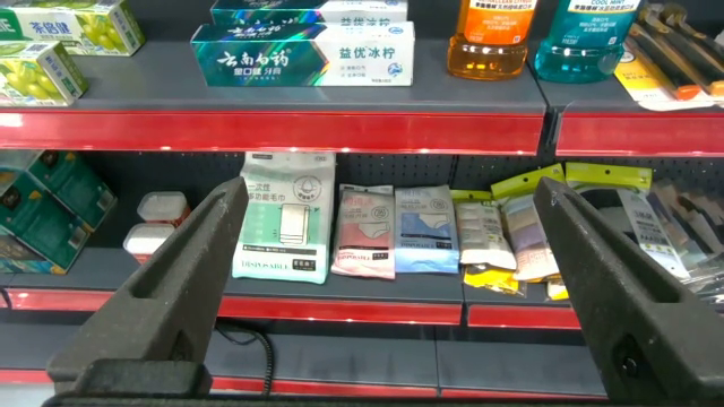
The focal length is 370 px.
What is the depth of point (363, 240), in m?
0.72
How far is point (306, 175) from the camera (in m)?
0.71
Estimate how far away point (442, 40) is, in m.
0.44
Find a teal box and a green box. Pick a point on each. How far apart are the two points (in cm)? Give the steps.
Teal box: pixel (43, 235), depth ≈ 68.4 cm
Green box: pixel (43, 80), depth ≈ 35.0 cm
Gap in the image plane ≈ 33.3 cm
Depth gap = 68.4 - 35.0 = 33.4 cm
Distance = sqrt(gap in the image plane^2 + depth gap^2) = sqrt(33.3^2 + 33.4^2) = 47.2 cm
